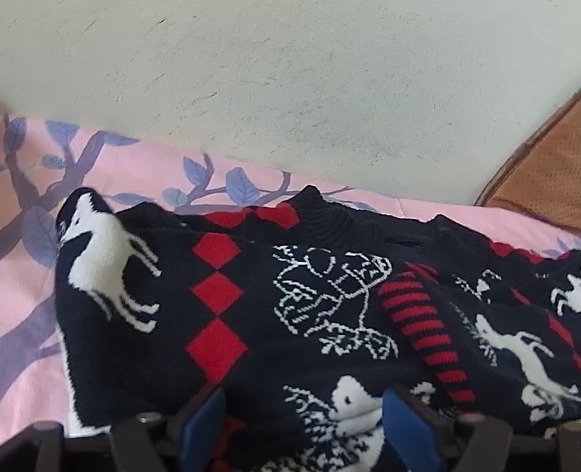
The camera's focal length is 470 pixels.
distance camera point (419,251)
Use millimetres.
292 millimetres.

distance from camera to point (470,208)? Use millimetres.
382 millimetres.

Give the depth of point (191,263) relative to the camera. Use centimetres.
18.9 centimetres.

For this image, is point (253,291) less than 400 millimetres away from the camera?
Yes.

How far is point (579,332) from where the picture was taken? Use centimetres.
23.1 centimetres.

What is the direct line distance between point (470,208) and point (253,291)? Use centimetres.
26.2 centimetres.

